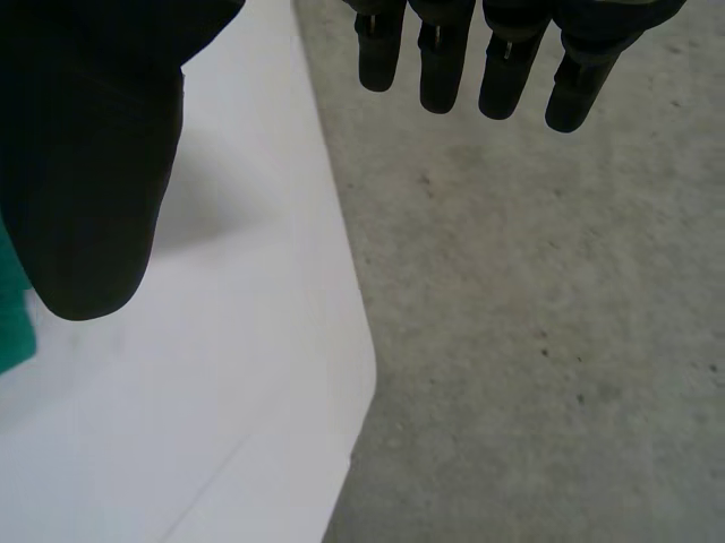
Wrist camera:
Operator: In three-dimensional space, how far apart are the grey floor at (544,339) and the spot at (683,458)?
A) 2.2 centimetres
B) 22.0 centimetres
C) 10.2 centimetres
D) 4.8 centimetres
Robot: B
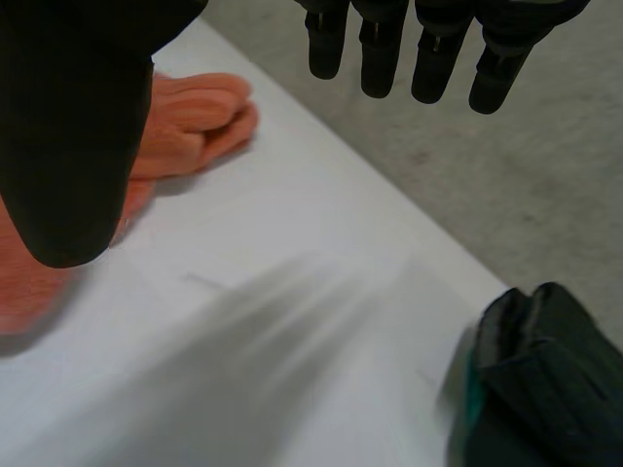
Operator: In three-dimensional space, how far apart are the spot at (590,236) and the dark garment at (544,388)?
A) 29.1 centimetres
B) 46.8 centimetres
C) 75.1 centimetres
D) 120.7 centimetres
Robot: B
